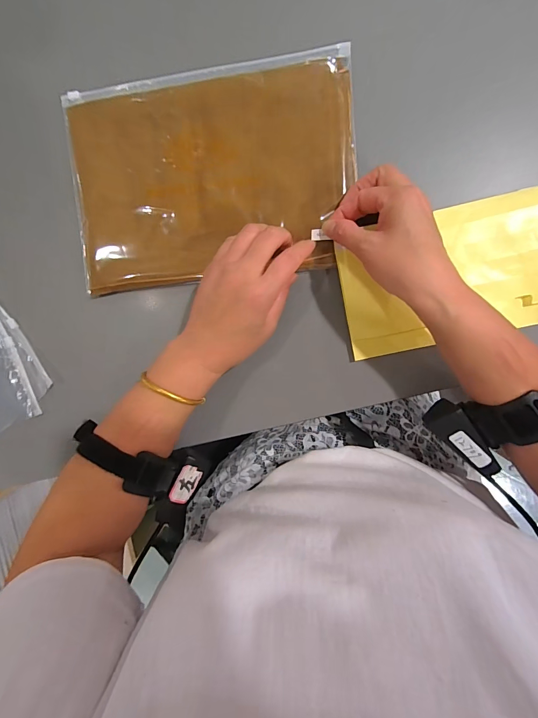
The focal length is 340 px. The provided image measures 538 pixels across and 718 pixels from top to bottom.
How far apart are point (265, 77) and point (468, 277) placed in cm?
27.1

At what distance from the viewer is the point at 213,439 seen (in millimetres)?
378

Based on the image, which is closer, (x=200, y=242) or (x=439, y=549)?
(x=439, y=549)

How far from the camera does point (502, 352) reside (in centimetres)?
25.5

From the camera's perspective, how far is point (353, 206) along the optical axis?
0.31m

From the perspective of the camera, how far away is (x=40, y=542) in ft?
0.87

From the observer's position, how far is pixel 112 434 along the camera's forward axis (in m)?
0.29

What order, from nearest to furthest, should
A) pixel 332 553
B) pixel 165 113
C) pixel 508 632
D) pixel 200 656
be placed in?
pixel 508 632 → pixel 200 656 → pixel 332 553 → pixel 165 113

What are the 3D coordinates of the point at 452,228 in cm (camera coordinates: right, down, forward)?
(17.8, -12.6, 32.9)

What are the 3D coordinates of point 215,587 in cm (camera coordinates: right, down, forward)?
(-3.3, 14.1, 20.9)

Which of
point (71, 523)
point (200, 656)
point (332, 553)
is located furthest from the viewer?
point (71, 523)

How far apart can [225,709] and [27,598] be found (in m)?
0.16

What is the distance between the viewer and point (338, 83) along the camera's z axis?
0.32 m

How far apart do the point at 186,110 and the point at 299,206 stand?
0.478 feet

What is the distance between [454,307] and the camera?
253 millimetres

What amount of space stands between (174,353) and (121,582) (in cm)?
19.4

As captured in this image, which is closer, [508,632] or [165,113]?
[508,632]

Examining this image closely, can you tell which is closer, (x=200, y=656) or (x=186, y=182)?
(x=200, y=656)

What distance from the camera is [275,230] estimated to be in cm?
29.4

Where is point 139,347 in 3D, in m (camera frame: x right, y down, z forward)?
(-0.168, -0.014, 0.439)

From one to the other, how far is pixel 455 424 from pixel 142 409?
0.886 ft

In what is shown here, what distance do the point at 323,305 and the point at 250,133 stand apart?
0.18m

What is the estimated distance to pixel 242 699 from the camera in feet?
0.51
